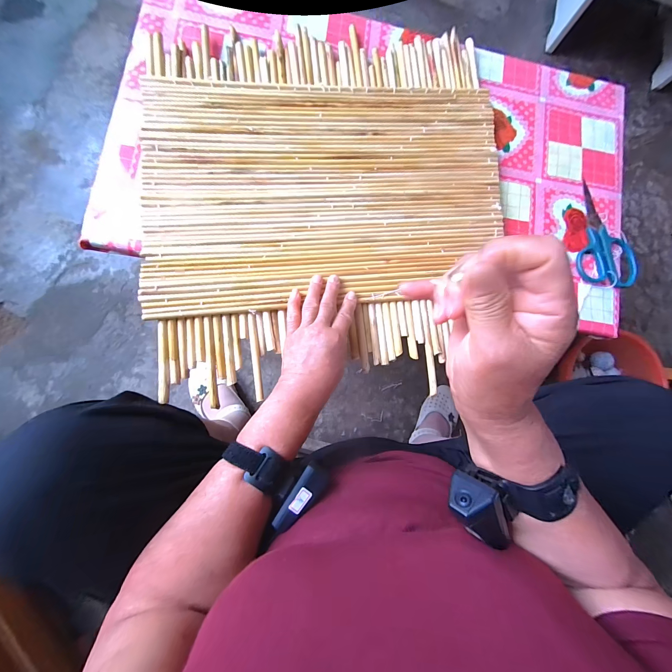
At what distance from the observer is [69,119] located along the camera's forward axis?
28.75 inches

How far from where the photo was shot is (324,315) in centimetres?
35.2

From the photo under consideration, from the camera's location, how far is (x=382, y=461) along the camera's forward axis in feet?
1.208

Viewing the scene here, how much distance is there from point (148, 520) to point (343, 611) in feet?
0.871

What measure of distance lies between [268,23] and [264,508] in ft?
2.233

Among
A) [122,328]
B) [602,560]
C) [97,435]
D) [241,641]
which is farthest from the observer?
[122,328]

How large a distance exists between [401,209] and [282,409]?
322 mm

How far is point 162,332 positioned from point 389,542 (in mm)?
341

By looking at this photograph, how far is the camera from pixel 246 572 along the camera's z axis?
0.214 m

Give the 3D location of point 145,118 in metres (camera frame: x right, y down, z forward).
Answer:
(-0.257, -0.295, 0.390)

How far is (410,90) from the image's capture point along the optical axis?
43.8cm

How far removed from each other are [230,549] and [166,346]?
24.0 cm

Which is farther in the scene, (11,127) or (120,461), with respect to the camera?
(11,127)

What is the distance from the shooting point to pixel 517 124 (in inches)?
18.92

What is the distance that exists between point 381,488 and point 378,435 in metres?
0.400

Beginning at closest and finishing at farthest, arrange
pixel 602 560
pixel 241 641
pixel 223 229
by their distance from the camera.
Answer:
pixel 241 641, pixel 602 560, pixel 223 229

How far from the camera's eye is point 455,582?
192 mm

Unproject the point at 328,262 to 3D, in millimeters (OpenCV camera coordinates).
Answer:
(-10, -100, 393)

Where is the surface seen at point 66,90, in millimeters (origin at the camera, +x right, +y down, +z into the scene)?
(-691, -629, 739)

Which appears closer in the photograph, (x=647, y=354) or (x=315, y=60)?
(x=315, y=60)

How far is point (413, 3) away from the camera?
2.933ft

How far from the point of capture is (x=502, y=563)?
0.209 meters
